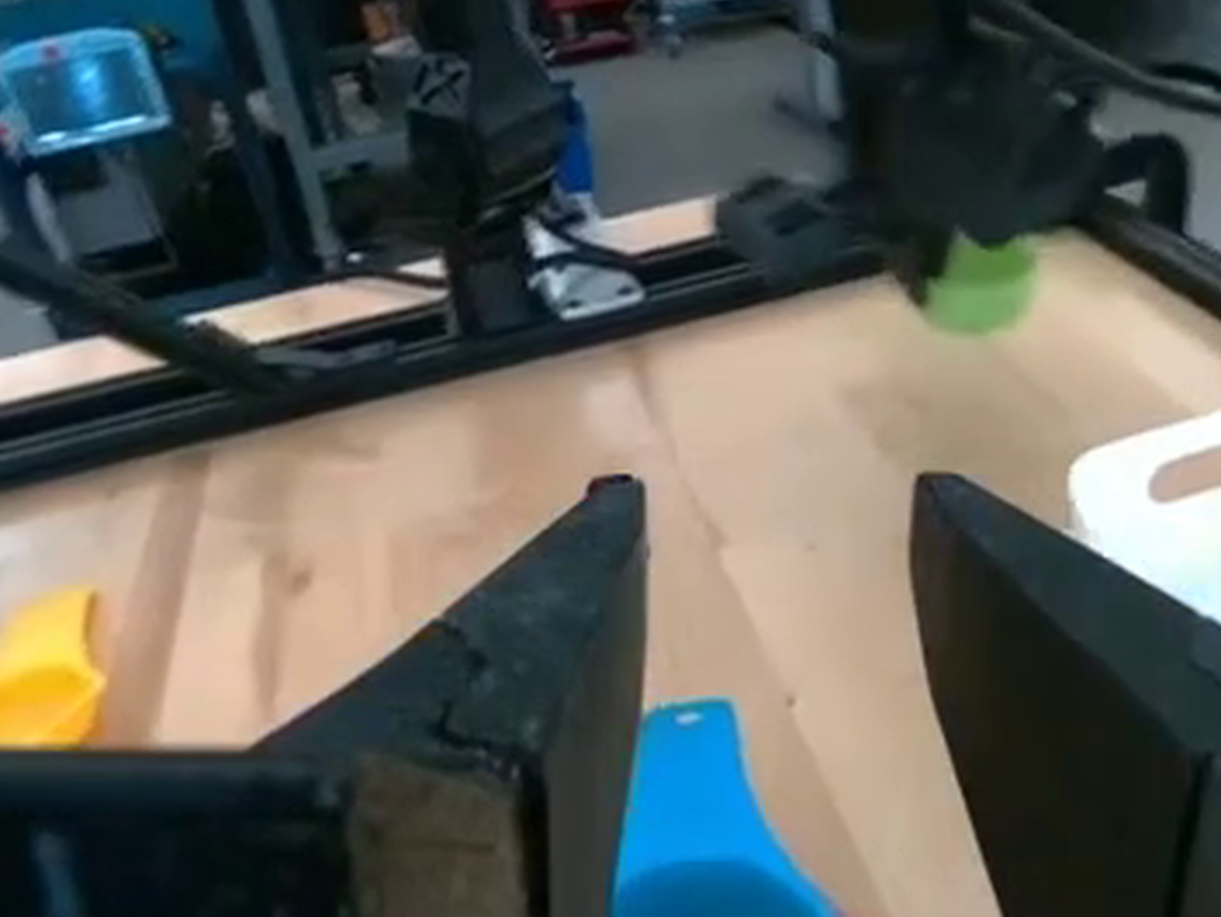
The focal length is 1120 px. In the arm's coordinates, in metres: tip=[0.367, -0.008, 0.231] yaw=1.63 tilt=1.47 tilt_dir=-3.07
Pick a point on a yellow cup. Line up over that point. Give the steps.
Yellow cup: at (25, 704)
Spot straight below the gripper: below the image
Offset right in the image ~ -0.298 m
Offset up in the image ~ 0.230 m
Image right, in the arm's axes = (cos(yaw), sin(yaw)) = (cos(1.63), sin(1.63)) = (-0.059, 0.998)
Image up, in the arm's axes = (-sin(yaw), cos(yaw)) = (-0.998, -0.059)
Move = offset right * image right + offset up * image up = -0.298 * (-0.059, 0.998) + 0.230 * (-0.998, -0.059) = (-0.212, -0.311) m
New position = tip + move = (0.367, -0.008) + (-0.212, -0.311) = (0.155, -0.319) m
Length of the move = sqrt((-0.212)**2 + (-0.311)**2) = 0.376 m
Already lined up (within 0.02 m)? 0.376 >= 0.02, so no
